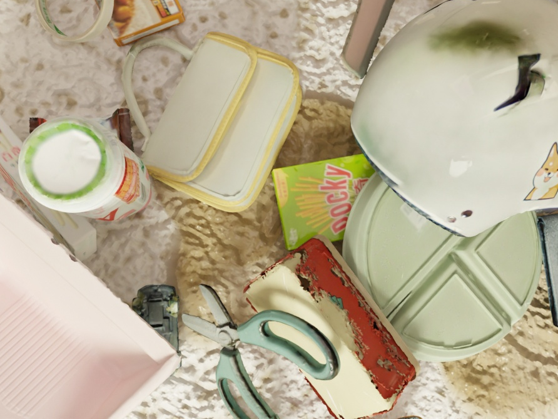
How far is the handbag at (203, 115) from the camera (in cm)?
57.4
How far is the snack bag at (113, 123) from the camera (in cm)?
55.9
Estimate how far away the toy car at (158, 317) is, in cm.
55.5
